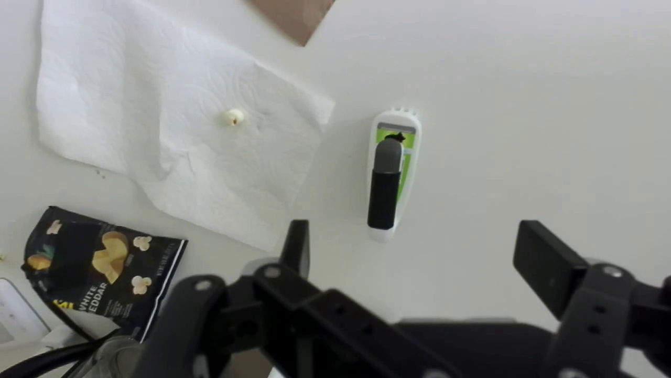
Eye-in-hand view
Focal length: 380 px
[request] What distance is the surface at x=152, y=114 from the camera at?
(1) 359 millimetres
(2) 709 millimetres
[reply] 1
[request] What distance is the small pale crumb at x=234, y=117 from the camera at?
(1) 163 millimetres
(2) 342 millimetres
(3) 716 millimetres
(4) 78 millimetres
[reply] 2
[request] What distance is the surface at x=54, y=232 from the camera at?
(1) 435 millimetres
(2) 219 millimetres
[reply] 1
